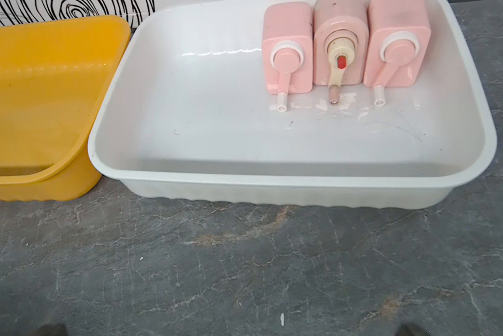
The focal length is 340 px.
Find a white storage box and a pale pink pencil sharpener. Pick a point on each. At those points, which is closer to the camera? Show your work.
White storage box: pixel (194, 135), depth ~ 40.2 cm
Pale pink pencil sharpener: pixel (287, 24), depth ~ 36.0 cm
Compare the depths: 36.0 < 40.2
Closer to the camera: pale pink pencil sharpener
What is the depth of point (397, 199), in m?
0.278
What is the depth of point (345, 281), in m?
0.285
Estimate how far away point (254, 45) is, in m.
0.449
